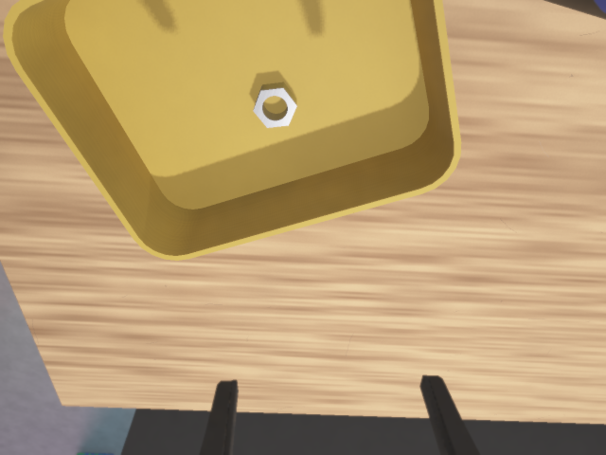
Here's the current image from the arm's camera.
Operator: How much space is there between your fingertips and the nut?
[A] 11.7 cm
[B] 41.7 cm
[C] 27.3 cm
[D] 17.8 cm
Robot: A
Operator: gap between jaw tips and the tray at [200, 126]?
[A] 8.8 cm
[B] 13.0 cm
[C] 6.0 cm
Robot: B
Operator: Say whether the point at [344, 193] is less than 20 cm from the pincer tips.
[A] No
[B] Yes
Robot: B
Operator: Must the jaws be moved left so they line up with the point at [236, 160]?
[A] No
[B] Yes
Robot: B
